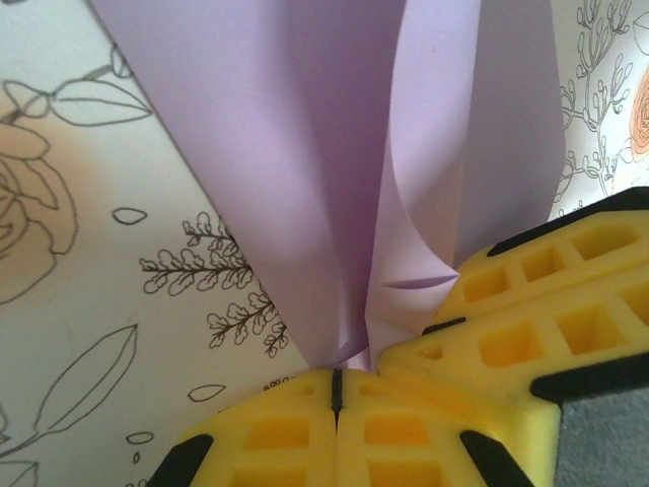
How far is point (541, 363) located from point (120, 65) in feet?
0.254

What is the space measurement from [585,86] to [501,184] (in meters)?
0.054

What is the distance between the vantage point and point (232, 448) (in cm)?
6.0

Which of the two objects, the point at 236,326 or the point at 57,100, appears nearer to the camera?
the point at 57,100

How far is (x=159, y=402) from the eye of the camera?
7.1 cm

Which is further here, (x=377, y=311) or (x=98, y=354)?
(x=377, y=311)

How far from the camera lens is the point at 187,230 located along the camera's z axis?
0.066 meters

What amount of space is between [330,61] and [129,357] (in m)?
0.062

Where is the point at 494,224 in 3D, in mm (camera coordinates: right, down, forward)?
(48, -6, 113)

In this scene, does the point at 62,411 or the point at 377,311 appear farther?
the point at 377,311

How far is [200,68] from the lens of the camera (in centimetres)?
6.1

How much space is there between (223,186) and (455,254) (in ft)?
0.216

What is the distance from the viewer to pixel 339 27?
2.75 inches

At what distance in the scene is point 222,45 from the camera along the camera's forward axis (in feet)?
0.202

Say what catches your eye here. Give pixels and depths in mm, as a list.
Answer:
- creased paper (304, 152): 73 mm

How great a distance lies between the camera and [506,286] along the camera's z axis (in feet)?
0.287

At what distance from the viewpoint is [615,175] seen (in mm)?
159

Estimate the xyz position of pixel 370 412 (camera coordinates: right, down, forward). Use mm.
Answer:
(8, 30, 70)
